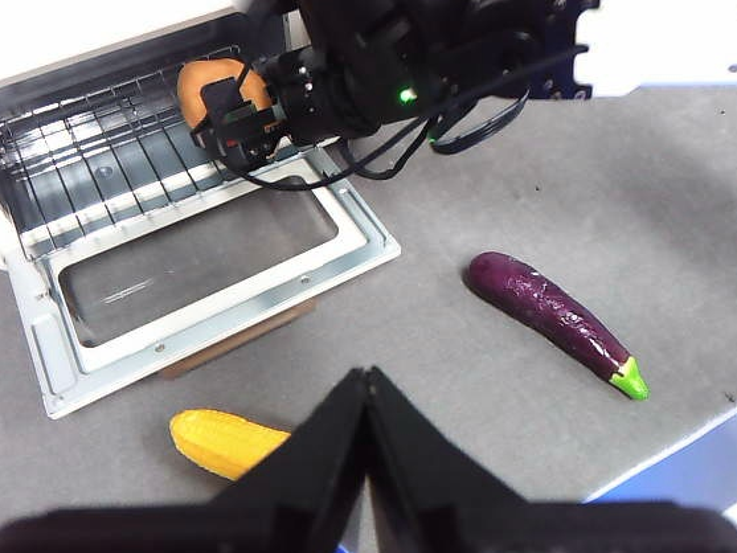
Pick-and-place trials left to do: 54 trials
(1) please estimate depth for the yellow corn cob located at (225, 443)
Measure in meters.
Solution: 0.421 m
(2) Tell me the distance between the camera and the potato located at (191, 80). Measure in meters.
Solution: 0.464 m
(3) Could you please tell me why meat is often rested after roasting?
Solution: Resting helps the meat keep its juices when it is cut.
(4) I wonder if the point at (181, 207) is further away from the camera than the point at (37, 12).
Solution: yep
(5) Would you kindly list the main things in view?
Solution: Toaster oven, robot arm, eggplant, corn, brownish-orange item, table
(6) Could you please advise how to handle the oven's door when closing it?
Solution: Gently, after the arm is clear
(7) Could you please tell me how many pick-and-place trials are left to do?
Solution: There are 54 trials left to do.
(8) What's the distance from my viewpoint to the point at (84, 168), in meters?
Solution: 0.556 m
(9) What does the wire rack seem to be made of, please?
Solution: Metal
